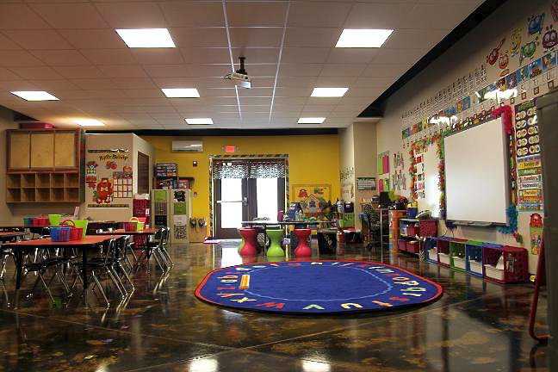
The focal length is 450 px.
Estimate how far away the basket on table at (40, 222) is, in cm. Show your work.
Endpoints: (32, 222), (49, 222)
Actual size ≈ 34.1 cm
Size in pixels = 49 − 32 = 17 px
Distance = focal length × actual size / size in pixels = 450 × 34.1 / 17 = 902.6 cm
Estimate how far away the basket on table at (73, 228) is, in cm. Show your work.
Endpoints: (61, 226), (81, 226)
Actual size ≈ 24.5 cm
Size in pixels = 81 − 61 = 20 px
Distance = focal length × actual size / size in pixels = 450 × 24.5 / 20 = 551.2 cm
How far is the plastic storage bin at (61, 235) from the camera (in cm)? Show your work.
Endpoints: (49, 234), (70, 234)
Actual size ≈ 24.4 cm
Size in pixels = 70 − 49 = 21 px
Distance = focal length × actual size / size in pixels = 450 × 24.4 / 21 = 522.9 cm
